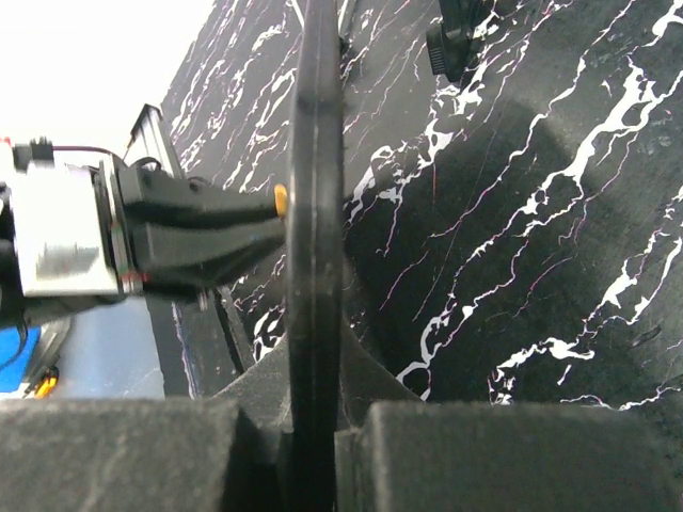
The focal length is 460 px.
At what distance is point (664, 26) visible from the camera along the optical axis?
23.9 centimetres

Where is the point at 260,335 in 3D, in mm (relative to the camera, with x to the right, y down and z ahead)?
(-73, 72, 414)

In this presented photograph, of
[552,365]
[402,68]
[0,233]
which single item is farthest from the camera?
[402,68]

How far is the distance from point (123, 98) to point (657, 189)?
0.833 m

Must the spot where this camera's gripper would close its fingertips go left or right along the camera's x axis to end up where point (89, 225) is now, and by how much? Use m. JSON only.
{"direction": "left", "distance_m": 0.099}

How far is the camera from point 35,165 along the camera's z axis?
19.3 cm

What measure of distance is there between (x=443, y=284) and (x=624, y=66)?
0.497ft

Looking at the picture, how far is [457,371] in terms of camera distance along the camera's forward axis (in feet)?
0.881

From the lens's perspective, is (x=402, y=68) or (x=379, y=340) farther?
(x=402, y=68)

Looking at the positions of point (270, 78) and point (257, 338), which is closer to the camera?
point (257, 338)

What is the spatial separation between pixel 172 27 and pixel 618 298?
0.791 metres

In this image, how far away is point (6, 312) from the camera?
24.4 centimetres

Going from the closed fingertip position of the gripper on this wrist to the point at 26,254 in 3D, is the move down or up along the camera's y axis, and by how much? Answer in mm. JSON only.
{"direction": "up", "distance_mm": 20}

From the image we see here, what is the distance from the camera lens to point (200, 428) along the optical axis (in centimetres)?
3.3

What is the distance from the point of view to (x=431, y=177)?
12.61 inches

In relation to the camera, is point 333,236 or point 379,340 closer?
point 333,236

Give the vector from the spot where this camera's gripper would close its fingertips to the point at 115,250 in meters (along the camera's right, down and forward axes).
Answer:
(-0.106, -0.022, 0.091)

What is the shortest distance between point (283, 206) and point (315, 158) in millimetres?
245

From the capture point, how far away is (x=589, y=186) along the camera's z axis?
0.800 feet

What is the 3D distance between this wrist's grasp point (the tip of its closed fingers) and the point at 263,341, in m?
0.272

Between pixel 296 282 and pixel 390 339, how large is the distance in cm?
25.4

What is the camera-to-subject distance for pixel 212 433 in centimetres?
3.4

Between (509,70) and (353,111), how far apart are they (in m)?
0.143

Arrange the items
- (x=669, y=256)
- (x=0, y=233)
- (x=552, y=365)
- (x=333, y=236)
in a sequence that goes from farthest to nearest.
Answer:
1. (x=0, y=233)
2. (x=552, y=365)
3. (x=669, y=256)
4. (x=333, y=236)

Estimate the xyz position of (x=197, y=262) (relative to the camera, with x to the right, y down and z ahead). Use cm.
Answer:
(-8.4, 0.4, 26.6)

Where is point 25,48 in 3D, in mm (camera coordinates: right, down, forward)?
(-495, -324, 701)

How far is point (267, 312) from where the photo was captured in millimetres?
416
